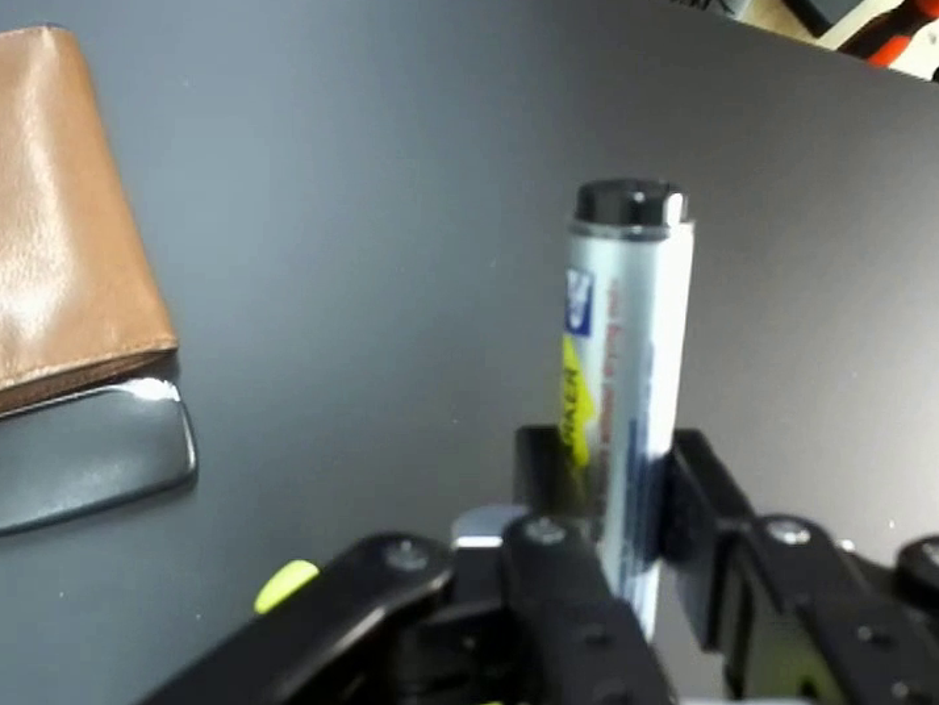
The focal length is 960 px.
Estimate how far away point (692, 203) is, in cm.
36.7
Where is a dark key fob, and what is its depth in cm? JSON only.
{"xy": [90, 450], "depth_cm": 28.7}
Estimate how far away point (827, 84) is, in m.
0.391
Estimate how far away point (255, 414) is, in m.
0.316
